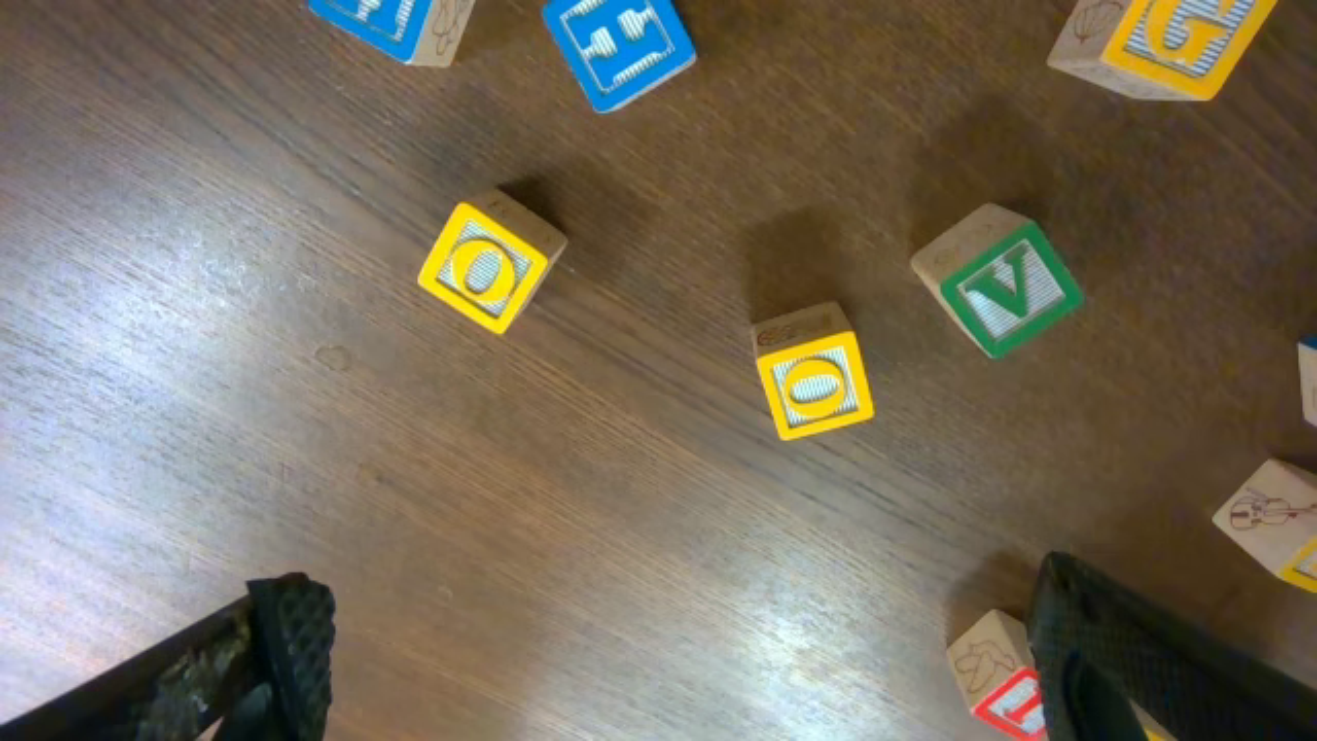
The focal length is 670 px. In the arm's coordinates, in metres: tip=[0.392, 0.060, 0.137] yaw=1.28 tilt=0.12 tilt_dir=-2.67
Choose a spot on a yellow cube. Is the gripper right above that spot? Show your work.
Yellow cube: pixel (1155, 50)
Spot straight below the gripper: (691, 317)
Offset right in the picture: about 0.112 m
Offset up in the picture: about 0.082 m
Picture right, in the arm's axes = (cos(yaw), sin(yaw)) = (cos(1.28), sin(1.28)) = (0.287, 0.958)
Picture up, in the arm's axes = (-sin(yaw), cos(yaw)) = (-0.958, 0.287)
Move = offset right * picture right + offset up * picture up = 0.112 * (0.287, 0.958) + 0.082 * (-0.958, 0.287) = (-0.046, 0.131) m
Goal = tip + move = (0.392, 0.060) + (-0.046, 0.131) = (0.346, 0.191) m
Length of the move = sqrt((-0.046)^2 + 0.131^2) = 0.139 m
Lined up (within 0.02 m)? 0.139 >= 0.02, so no
